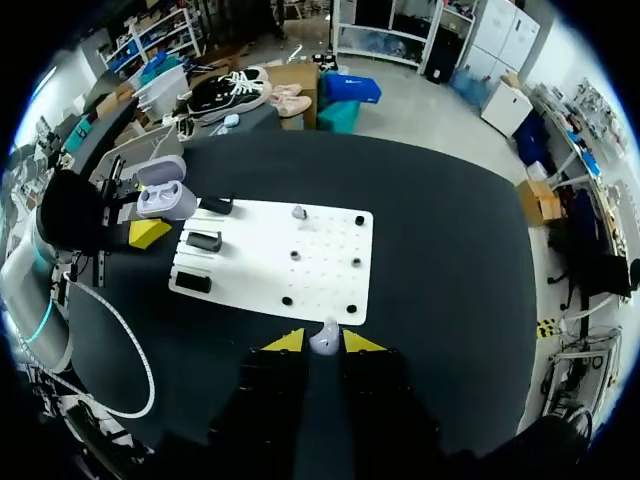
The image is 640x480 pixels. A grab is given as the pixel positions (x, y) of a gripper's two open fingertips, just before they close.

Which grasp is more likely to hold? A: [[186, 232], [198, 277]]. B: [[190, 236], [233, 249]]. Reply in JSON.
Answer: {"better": "B", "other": "slips"}

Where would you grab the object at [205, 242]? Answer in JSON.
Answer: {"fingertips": [[206, 259], [213, 231]]}

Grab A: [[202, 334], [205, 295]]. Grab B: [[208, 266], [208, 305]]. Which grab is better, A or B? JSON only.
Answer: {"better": "B", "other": "misses"}

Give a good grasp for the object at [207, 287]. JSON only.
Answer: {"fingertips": [[193, 297], [198, 268]]}

